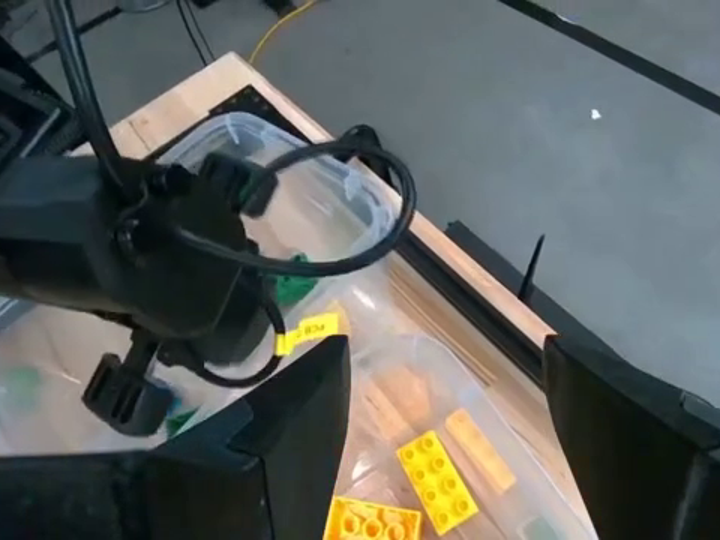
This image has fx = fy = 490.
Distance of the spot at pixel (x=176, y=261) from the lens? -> Roughly 196 mm.
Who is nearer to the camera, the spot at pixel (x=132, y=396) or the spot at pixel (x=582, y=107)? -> The spot at pixel (x=132, y=396).
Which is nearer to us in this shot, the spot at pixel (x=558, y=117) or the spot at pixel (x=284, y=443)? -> The spot at pixel (x=284, y=443).
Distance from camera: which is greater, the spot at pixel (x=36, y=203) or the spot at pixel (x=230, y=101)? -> The spot at pixel (x=230, y=101).
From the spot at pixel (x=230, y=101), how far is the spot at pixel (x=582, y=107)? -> Roughly 1395 mm.
